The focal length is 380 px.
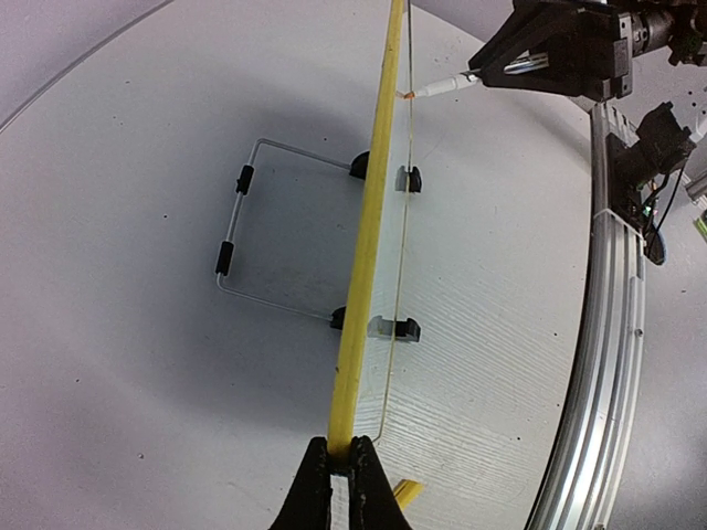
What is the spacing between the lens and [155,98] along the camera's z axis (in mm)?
364

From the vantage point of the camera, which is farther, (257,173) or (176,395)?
(257,173)

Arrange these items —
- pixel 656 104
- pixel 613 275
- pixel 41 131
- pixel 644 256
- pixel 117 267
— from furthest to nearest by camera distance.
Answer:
pixel 656 104 → pixel 644 256 → pixel 613 275 → pixel 41 131 → pixel 117 267

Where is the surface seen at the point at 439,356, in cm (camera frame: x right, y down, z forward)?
(8.4, 8.6, 31.7)

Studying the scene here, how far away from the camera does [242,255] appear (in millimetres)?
315

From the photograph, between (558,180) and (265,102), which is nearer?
(265,102)

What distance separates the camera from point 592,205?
1.506ft

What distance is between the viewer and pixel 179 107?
1.200 feet

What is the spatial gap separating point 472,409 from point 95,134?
0.468 m

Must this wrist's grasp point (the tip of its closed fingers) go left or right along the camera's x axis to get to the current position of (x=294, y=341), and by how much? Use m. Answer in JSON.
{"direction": "left", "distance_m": 0.040}

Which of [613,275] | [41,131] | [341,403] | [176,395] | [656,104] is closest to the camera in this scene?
[341,403]

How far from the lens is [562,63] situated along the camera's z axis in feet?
0.672

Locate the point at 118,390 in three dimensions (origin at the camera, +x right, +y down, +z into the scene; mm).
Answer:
(-175, 103, 245)

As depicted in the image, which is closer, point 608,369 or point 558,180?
point 608,369

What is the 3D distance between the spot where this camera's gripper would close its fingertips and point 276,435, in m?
0.194

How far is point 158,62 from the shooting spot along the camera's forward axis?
390 mm

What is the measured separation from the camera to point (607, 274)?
39.7cm

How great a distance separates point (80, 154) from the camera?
1.040 ft

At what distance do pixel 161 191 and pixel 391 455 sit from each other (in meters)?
0.308

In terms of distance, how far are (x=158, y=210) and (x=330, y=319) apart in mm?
184

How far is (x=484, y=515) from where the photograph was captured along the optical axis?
0.862ft

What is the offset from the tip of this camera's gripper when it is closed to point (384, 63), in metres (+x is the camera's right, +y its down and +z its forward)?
(0.015, -0.126, 0.036)

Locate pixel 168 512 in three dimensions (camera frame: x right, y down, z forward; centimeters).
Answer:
(-13.1, 19.1, 21.6)

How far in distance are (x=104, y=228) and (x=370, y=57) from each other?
397 mm

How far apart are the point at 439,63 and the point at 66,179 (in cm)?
51.5

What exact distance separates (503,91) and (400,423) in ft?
1.649

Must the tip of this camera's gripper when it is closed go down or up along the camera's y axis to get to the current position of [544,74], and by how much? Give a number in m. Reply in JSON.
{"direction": "up", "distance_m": 0.178}
